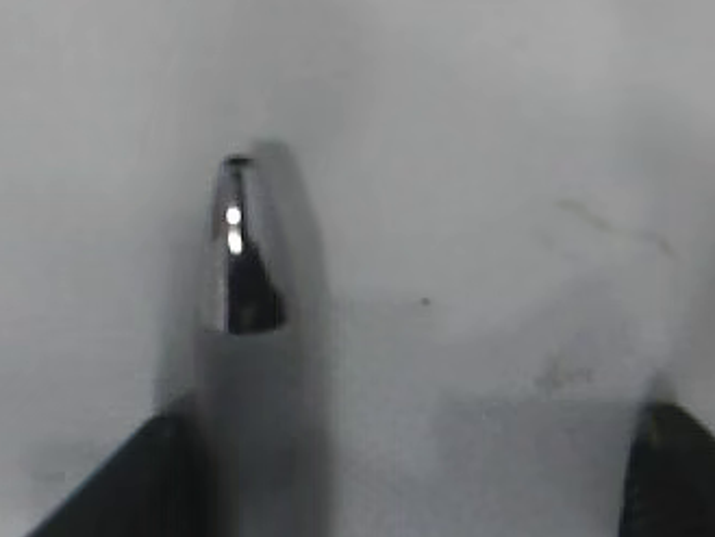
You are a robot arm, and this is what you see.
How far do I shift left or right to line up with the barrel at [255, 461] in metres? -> left 0.016 m
